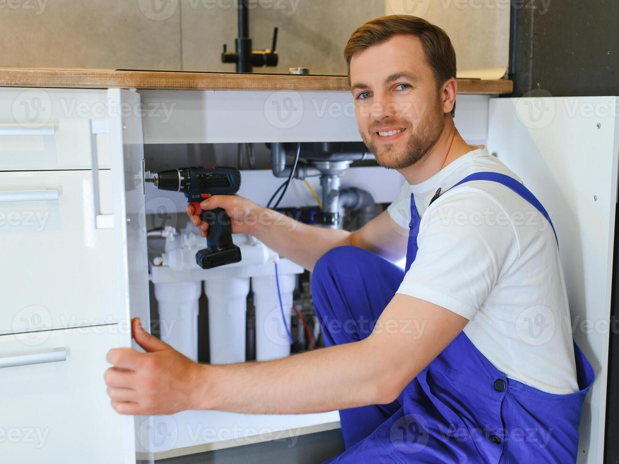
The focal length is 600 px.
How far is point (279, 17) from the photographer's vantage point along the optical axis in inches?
74.1

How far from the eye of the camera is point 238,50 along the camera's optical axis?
1658 mm

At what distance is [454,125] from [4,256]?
0.84 metres

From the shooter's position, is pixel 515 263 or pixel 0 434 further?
pixel 0 434

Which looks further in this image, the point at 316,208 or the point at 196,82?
the point at 316,208

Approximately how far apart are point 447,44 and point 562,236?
42 centimetres

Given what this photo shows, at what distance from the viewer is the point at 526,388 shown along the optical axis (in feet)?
2.93

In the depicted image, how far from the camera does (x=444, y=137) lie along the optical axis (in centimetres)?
103

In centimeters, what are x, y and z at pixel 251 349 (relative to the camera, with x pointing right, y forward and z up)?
(-17, 170, -34)

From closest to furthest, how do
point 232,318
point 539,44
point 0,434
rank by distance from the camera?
point 0,434, point 539,44, point 232,318

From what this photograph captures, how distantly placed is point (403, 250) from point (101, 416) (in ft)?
2.35

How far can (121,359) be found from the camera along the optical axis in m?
0.74

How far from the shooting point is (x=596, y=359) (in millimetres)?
1037

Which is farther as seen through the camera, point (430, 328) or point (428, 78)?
point (428, 78)

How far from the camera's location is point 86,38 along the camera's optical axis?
167 centimetres

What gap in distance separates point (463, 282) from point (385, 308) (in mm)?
110

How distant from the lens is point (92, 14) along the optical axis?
65.7 inches

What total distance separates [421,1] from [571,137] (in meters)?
0.80

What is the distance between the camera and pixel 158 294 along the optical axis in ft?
5.02

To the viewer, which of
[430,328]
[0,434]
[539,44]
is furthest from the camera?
[539,44]

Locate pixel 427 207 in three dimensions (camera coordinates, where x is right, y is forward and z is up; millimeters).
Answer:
(203, 1020, 43)

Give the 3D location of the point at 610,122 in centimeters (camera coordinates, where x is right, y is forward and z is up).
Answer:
(49, 97, 18)

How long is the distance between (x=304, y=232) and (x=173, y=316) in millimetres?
422
